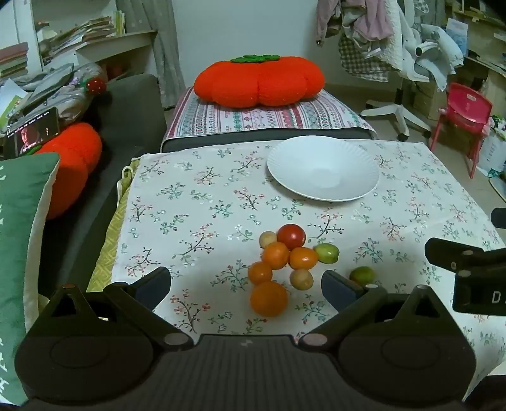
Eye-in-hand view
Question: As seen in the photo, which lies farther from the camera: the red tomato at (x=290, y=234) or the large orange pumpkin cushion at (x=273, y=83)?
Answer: The large orange pumpkin cushion.

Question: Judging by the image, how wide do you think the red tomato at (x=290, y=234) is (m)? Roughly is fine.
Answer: 0.04 m.

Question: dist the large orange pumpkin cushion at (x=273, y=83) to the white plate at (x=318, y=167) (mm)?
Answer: 228 mm.

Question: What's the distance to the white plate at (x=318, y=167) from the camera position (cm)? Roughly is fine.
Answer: 45 cm.

